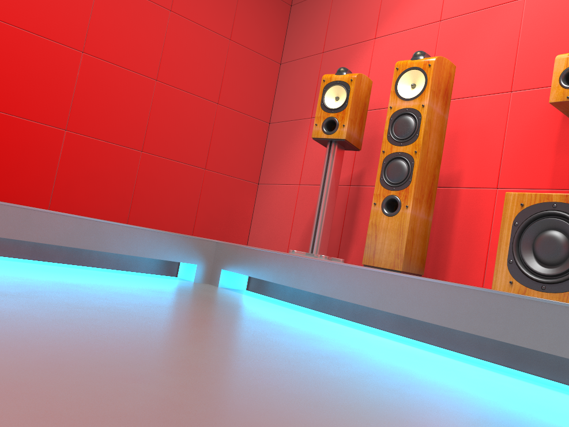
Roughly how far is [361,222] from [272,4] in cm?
202

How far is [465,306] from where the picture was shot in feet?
5.58

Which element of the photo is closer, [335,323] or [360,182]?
[335,323]

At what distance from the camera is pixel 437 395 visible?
1.14 meters

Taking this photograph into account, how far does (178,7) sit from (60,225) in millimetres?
1921

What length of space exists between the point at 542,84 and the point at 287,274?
1.53m

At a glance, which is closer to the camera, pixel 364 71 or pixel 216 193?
pixel 364 71

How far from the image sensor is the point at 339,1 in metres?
3.74

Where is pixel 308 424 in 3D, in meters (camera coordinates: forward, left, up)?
(0.78, -0.04, -0.32)

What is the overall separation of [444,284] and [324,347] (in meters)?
0.53

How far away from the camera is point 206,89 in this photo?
3737 millimetres

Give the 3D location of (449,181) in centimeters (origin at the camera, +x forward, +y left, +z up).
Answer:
(275, -89, 17)

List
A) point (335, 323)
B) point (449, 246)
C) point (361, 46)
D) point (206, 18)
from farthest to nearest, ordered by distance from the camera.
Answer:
point (206, 18), point (361, 46), point (449, 246), point (335, 323)

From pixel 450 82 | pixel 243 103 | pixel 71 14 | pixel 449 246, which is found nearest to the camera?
pixel 450 82

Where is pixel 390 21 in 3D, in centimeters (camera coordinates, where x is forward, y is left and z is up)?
(331, -69, 125)

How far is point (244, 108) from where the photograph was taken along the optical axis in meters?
3.96

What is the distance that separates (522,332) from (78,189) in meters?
2.65

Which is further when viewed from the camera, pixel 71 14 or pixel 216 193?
pixel 216 193

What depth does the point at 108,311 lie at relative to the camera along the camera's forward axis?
146 cm

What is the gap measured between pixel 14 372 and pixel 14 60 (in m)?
2.68

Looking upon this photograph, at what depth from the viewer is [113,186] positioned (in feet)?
11.0

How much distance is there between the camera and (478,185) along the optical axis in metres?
2.62

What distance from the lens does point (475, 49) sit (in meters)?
2.78
